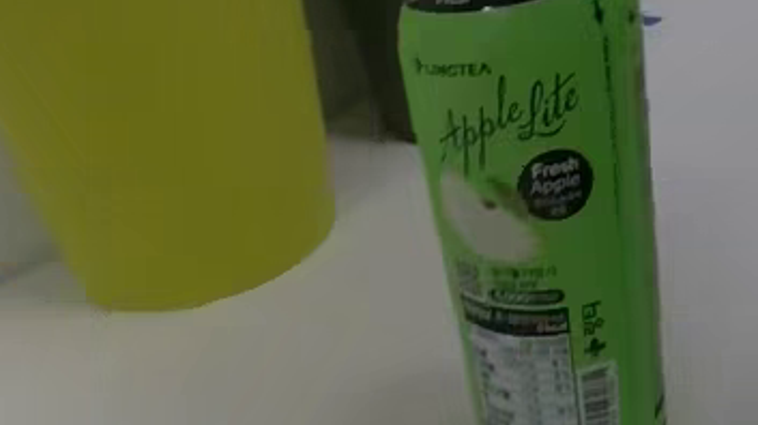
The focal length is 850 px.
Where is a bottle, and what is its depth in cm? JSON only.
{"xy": [522, 59], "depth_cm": 19.6}
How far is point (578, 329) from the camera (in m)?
0.235
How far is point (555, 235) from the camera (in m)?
0.219
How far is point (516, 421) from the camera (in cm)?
26.1
